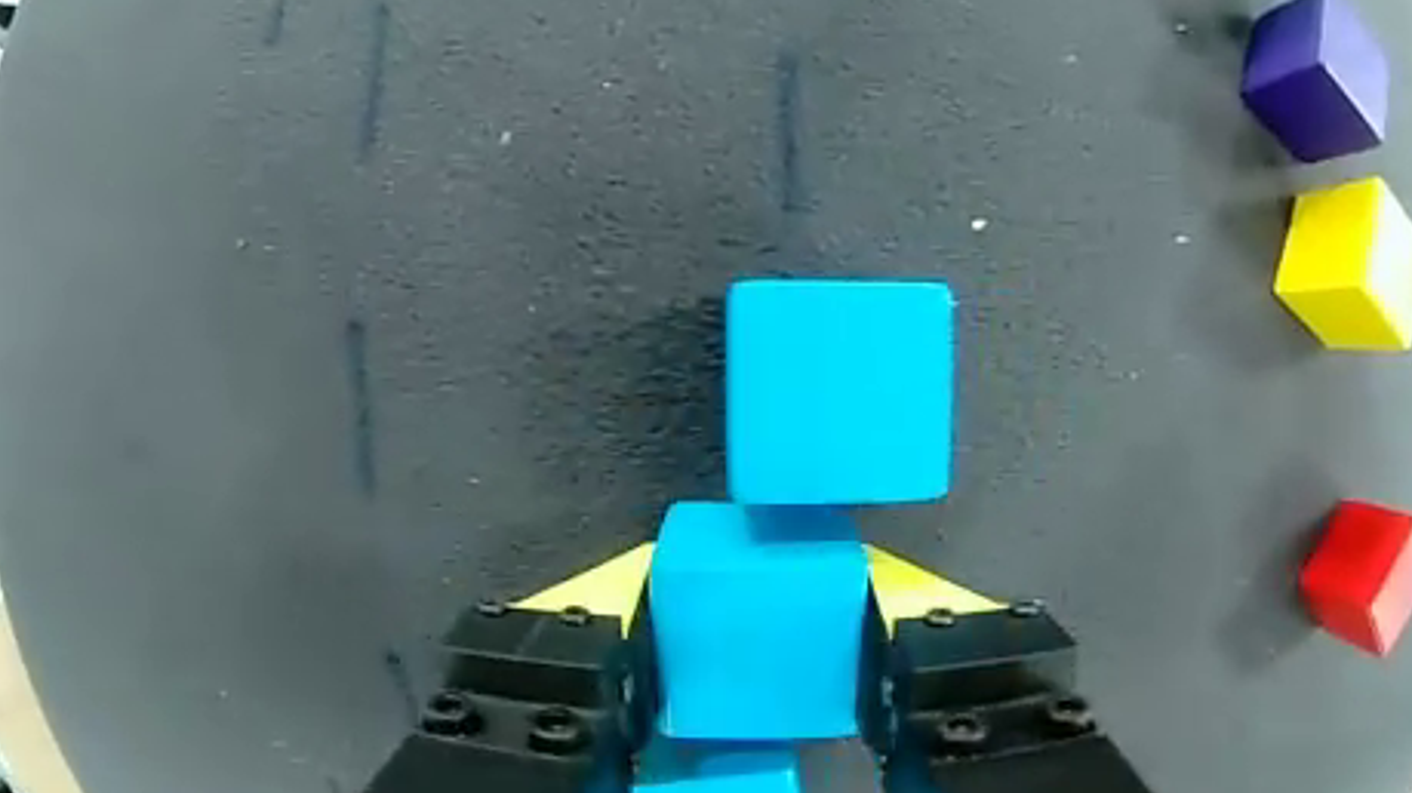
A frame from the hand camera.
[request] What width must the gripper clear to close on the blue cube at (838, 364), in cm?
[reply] 3.0 cm.
